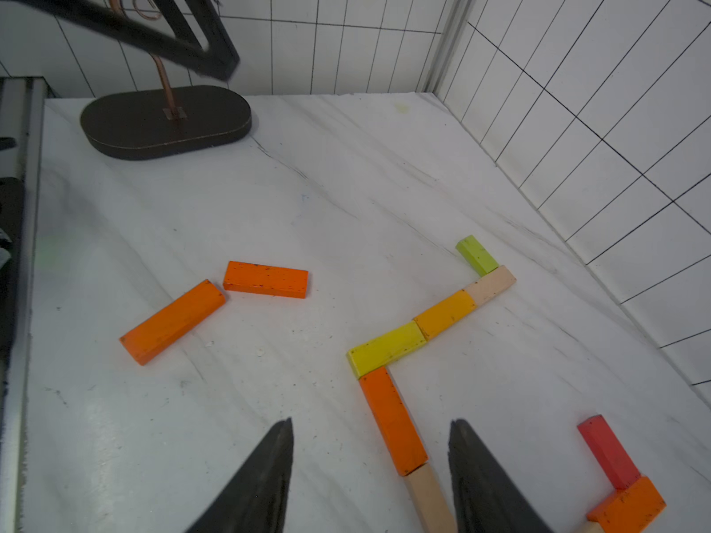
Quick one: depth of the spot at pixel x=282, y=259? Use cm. About 38 centimeters
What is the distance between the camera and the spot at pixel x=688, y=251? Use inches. About 15 inches
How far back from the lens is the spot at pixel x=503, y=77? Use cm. About 57 centimeters
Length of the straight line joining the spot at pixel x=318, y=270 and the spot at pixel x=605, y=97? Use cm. About 49 centimeters
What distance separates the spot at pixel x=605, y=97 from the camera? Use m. About 0.43 meters
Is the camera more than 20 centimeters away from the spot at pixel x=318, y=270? Yes
